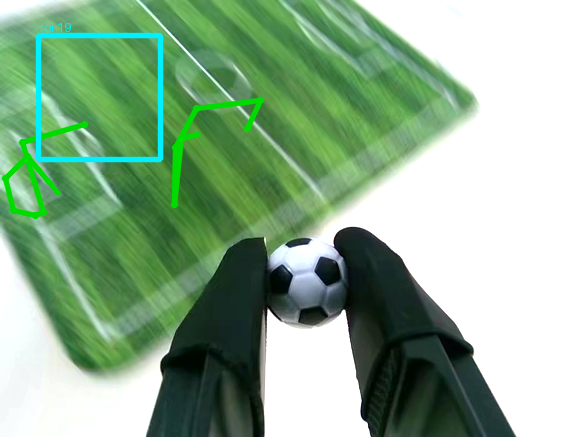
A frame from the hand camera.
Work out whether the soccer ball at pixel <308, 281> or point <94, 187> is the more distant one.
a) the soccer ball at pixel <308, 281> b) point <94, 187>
b) point <94, 187>
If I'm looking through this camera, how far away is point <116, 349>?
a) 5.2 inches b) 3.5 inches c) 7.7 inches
a) 5.2 inches
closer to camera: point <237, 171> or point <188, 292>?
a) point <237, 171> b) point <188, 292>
b) point <188, 292>
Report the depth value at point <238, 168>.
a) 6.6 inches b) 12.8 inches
a) 6.6 inches
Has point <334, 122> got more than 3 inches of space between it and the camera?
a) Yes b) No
a) Yes
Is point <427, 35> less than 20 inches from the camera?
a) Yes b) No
a) Yes
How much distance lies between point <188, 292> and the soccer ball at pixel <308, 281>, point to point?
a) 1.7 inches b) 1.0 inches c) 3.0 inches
c) 3.0 inches
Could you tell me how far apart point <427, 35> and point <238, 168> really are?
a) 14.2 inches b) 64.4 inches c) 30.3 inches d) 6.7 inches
d) 6.7 inches
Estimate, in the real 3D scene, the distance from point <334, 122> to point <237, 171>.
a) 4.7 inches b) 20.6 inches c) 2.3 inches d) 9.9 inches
c) 2.3 inches
